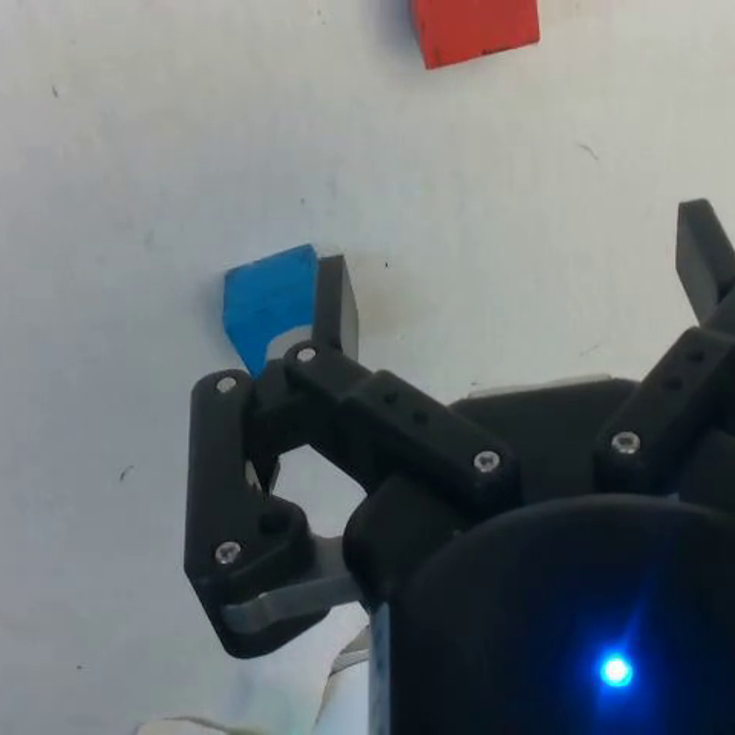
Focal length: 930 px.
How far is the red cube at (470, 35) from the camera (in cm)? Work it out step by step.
Physical size ≈ 5.1 cm
Edge pixels: (415, 35), (539, 35)
Apparent size = 539 - 415 = 124 px
Distance from the camera = focal length * physical size / apparent size = 930 * 5.1 / 124 = 38.2 cm
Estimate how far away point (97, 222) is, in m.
0.47
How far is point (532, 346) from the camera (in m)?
0.56
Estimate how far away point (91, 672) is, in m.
0.71
